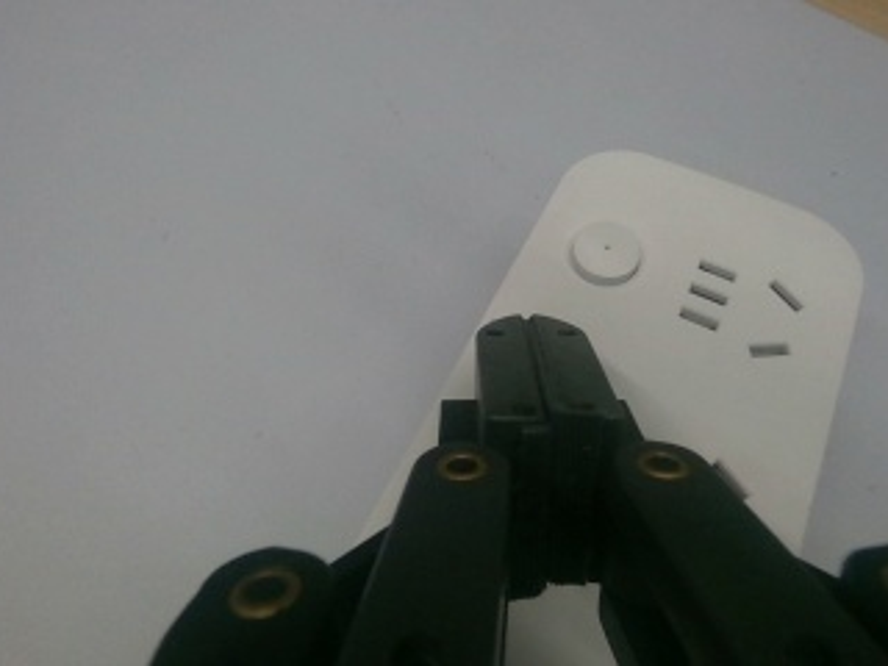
- If the photo were a map with north at the top, would the strip be south of the round button at x=609, y=251?
= yes
- Relative to the strip, is the camera's pointing error a rightward one?
= no
- With the gripper at the image centre, which of its sides is more likely to bump the strip, right or left?
= right
- Mirror this picture across its vertical midline: is the round button at x=609, y=251 now right or left of centre?
= left
